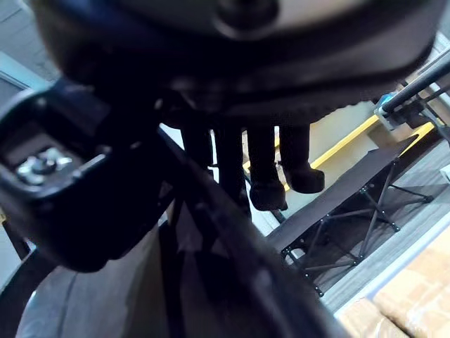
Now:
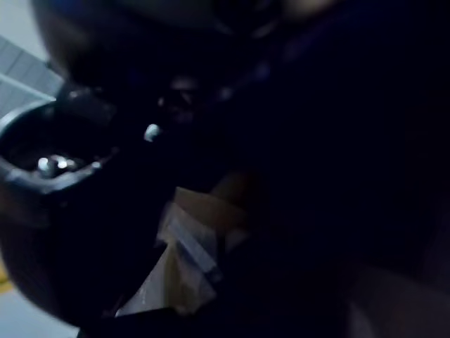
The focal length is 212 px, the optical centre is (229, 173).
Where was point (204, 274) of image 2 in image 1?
moved
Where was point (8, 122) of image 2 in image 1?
moved
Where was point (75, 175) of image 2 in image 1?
moved
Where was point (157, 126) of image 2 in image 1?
moved
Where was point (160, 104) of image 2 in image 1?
on the gripper
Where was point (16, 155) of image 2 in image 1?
on the gripper
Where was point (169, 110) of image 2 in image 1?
on the gripper
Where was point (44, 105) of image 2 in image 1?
on the gripper
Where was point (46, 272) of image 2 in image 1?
on the gripper
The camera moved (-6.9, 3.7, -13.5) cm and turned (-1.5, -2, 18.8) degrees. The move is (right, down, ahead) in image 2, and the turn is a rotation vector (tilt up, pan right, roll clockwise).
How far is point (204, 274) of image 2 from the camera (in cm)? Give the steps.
Match in image 1: it moved, so can't triangulate
Depth by eye ≈ 4.1 cm
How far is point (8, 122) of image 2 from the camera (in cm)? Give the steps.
Match in image 1: it moved, so can't triangulate
Depth by eye ≈ 4.2 cm
